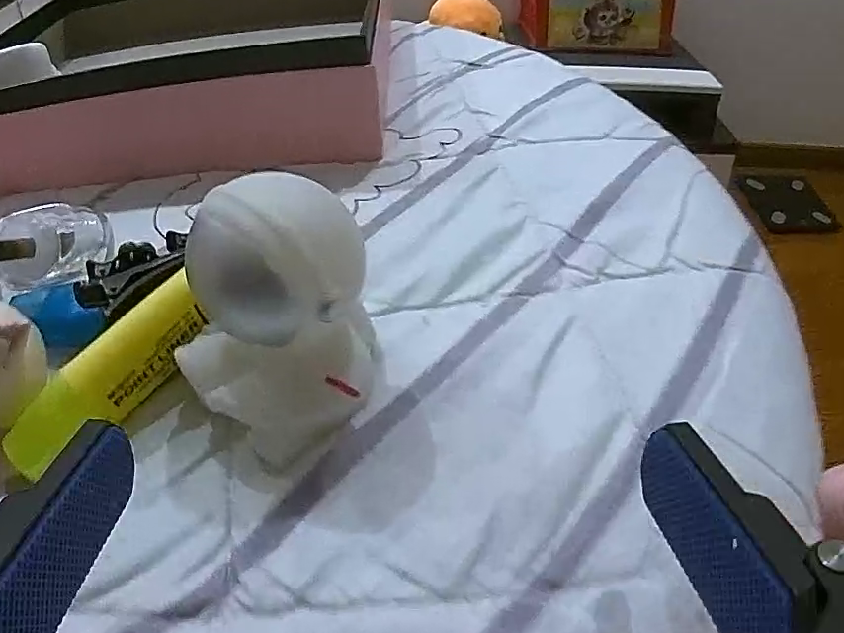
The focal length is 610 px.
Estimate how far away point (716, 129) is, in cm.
111.7
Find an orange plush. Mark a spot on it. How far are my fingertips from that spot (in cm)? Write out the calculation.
Where the fingertips would meet: at (388, 425), depth ≈ 12.9 cm
Orange plush: at (464, 8), depth ≈ 108.2 cm
Forward = object depth - fingertip depth = 108.2 - 12.9 = 95.3 cm
Right of the fingertips ≈ 15.2 cm
Down from the fingertips ≈ -50.6 cm
Straight-line distance = sqrt(forward^2 + right^2 + down^2) = sqrt(95.3^2 + 15.2^2 + (-50.6)^2) = 109.0 cm
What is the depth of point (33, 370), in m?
0.15
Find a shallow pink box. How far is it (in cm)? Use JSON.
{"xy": [255, 61], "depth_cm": 24.2}
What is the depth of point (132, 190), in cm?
26.7
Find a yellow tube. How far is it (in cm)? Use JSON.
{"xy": [128, 361], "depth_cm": 15.5}
